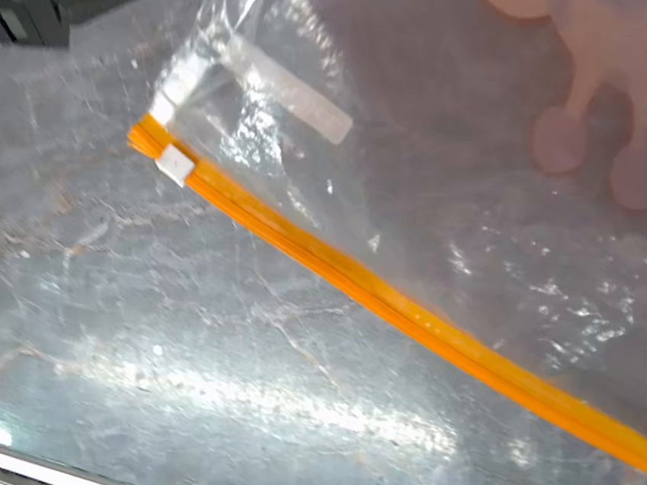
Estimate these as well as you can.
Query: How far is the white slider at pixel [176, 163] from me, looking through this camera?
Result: about 0.258 meters
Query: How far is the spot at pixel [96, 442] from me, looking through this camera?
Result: about 0.280 meters
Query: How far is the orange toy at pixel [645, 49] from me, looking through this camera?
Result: about 0.238 meters
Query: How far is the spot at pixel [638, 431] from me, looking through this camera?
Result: about 0.247 meters
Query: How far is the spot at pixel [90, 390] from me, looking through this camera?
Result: about 0.279 meters
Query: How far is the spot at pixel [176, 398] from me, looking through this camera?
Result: about 0.272 meters
